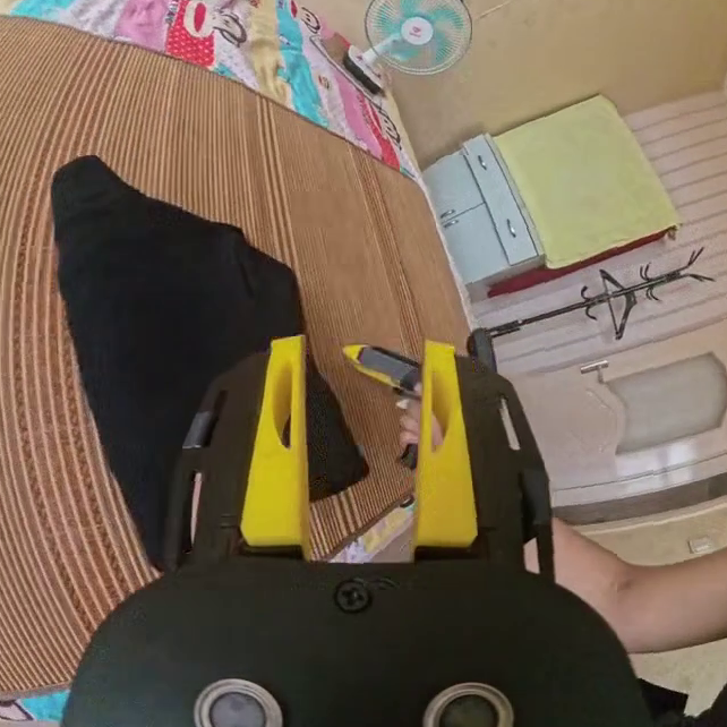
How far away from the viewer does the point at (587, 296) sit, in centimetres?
183.9 centimetres
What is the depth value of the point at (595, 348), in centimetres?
192.2 centimetres
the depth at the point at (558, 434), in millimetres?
2171 millimetres
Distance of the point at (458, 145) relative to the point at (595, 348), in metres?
1.732 metres
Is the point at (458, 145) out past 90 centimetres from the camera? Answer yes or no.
Yes
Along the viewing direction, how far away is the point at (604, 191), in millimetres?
1488 millimetres
